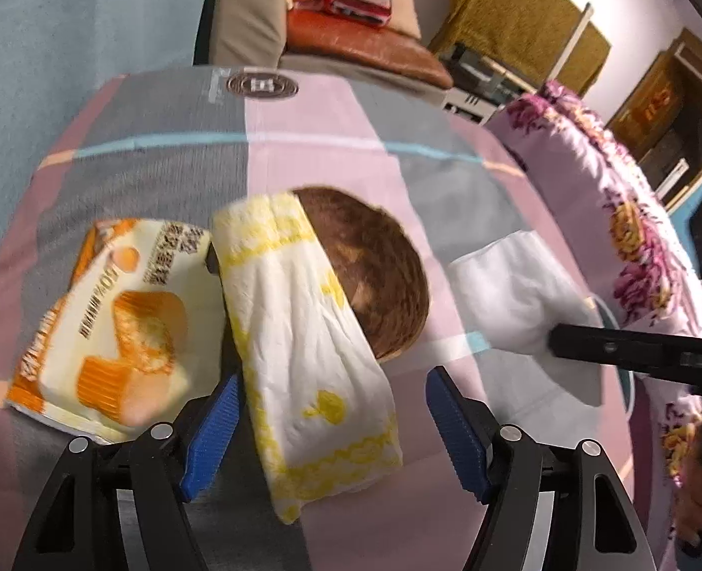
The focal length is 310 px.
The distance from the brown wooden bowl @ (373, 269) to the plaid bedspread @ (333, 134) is 15.7 cm.
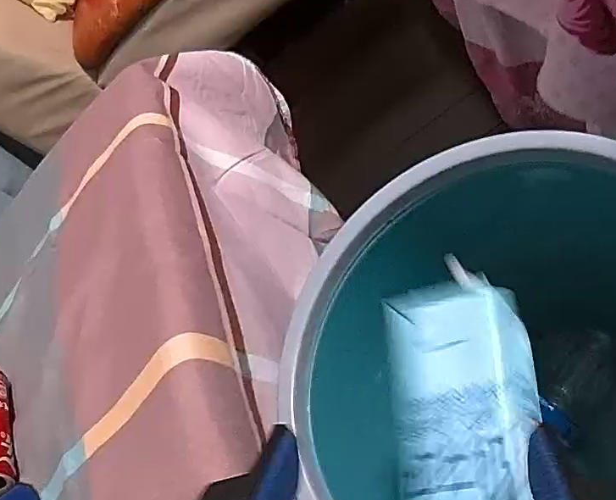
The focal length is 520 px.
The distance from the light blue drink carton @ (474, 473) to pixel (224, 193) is 29.1 cm.
